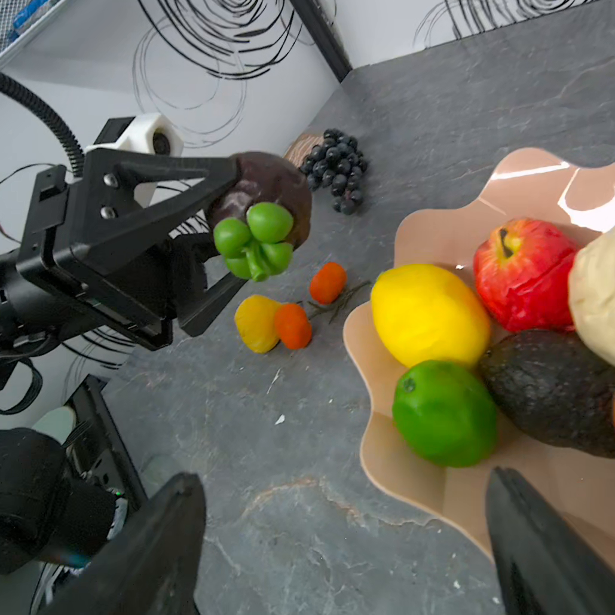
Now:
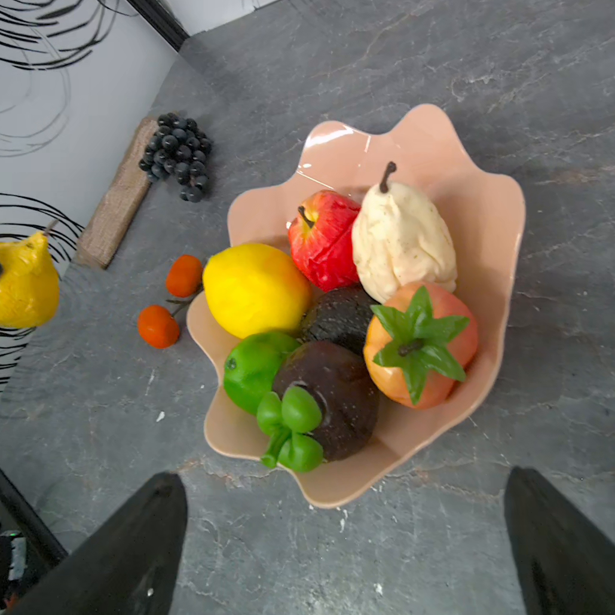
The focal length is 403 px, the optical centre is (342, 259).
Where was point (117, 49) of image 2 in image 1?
[290, 71]
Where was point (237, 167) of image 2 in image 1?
[394, 188]
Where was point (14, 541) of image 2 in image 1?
[118, 501]
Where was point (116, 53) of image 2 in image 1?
[288, 74]
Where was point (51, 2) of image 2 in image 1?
[248, 23]
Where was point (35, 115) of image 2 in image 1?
[213, 116]
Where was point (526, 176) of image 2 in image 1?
out of view
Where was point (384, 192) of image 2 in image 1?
out of view
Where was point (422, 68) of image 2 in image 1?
out of view
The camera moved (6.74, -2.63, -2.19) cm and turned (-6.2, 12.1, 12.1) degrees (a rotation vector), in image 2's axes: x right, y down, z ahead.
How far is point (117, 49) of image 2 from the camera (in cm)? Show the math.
In image 1: (290, 71)
Lens distortion: small, but non-square pixels can throw off triangulation
Estimated depth ≈ 74.2 cm
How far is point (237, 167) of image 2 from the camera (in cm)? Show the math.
In image 1: (394, 188)
Lens distortion: small
Corrected for the turn = (394, 188) rotated by (6.2, -12.1, -12.1) degrees = (288, 142)
Parallax in x = 288 - 237 = 51 px
Pixels from centre = 288 - 342 = -54 px
Depth = (focal length × move right - pixels from centre × move ahead) / parallax = (403 × 6.74 - (-54) × (-2.19)) / 51 = (2716.22 - 118.26) / 51 = 2597.96 / 51 = 50.9 cm
